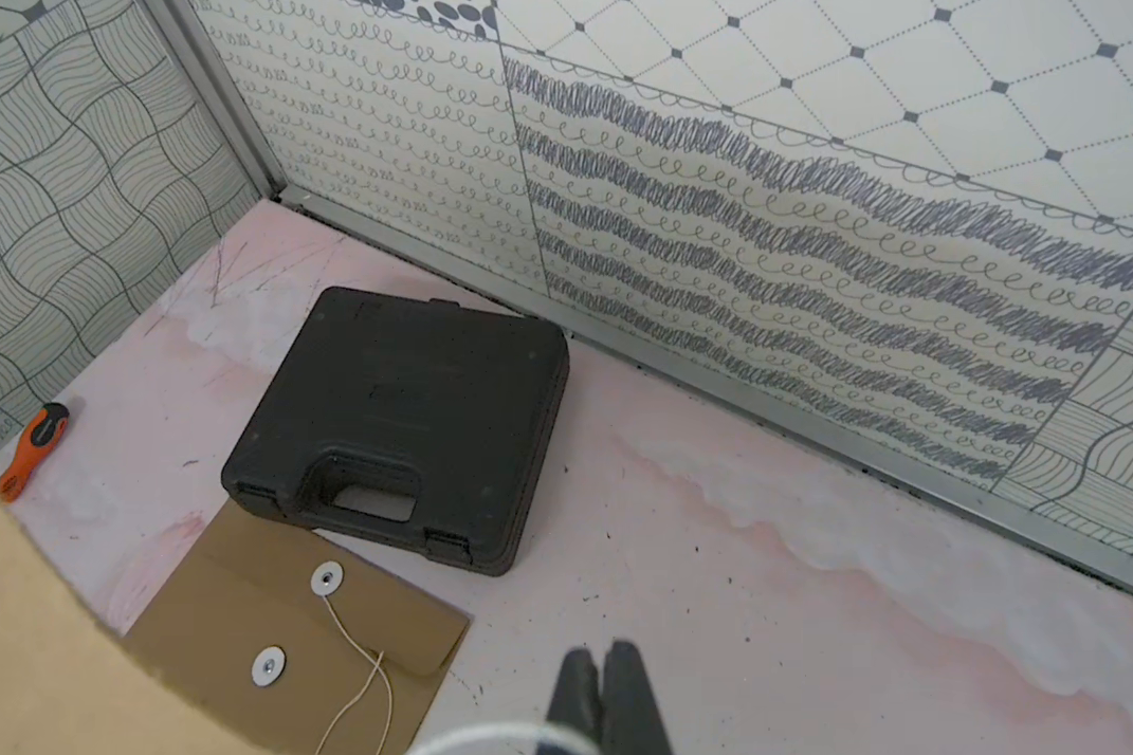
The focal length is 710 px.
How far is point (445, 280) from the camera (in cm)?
72.9
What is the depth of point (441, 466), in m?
0.529
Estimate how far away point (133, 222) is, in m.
0.739
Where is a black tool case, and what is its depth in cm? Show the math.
Location: (398, 421)
Edges: (270, 384), (545, 455)
Span in pixels = √((545 − 270)² + (455 − 384)²) = 284 px
Real span ≈ 23.6 cm
Depth = focal length × real span ÷ span in pixels = 710 × 23.6 ÷ 284 = 59.0 cm
